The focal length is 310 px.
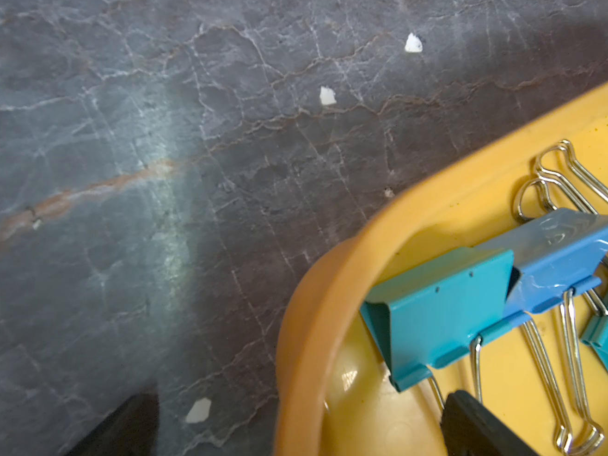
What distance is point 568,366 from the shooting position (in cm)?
14.1

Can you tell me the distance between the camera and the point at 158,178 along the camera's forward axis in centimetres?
10.4

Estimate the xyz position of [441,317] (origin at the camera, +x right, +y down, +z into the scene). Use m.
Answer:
(0.045, 0.027, 0.102)

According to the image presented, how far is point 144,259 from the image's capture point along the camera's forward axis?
101 mm

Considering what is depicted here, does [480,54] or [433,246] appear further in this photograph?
[480,54]

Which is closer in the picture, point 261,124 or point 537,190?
point 261,124

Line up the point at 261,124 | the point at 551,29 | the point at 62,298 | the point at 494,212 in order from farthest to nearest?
the point at 551,29 > the point at 494,212 > the point at 261,124 > the point at 62,298

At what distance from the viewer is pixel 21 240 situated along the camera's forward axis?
3.63 inches

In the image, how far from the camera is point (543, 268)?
0.111m

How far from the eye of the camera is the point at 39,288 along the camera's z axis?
0.303ft

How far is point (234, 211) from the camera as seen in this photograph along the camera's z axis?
110mm

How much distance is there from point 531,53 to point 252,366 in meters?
0.189

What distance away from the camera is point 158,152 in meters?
0.105

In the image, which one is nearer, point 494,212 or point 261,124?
point 261,124

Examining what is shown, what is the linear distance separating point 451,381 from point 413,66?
0.407 feet

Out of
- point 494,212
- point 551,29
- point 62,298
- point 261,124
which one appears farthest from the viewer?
point 551,29

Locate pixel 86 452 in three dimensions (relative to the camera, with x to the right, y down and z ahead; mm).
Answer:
(-49, 47, 69)

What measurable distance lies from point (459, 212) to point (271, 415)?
0.343 ft

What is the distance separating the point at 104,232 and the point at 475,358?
141mm

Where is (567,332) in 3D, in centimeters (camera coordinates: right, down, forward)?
(11.8, 4.4, 14.1)

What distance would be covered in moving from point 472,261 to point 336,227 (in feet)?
0.156

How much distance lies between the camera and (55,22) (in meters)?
0.100

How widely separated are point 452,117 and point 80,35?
0.146 metres
